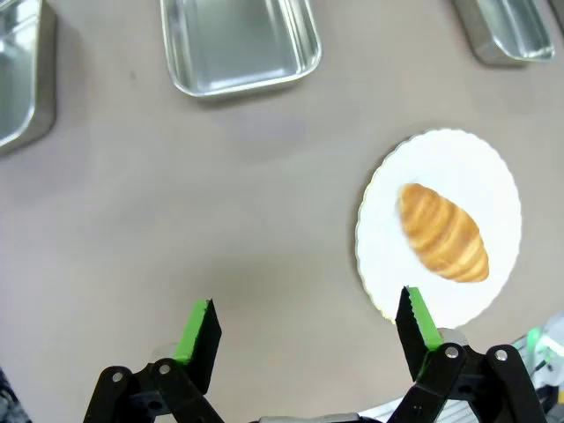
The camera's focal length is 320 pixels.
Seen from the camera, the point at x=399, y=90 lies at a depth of 0.306 metres.
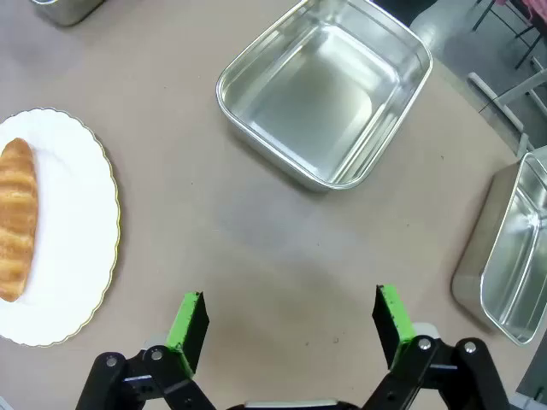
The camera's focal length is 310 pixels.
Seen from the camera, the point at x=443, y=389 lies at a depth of 0.085 metres.
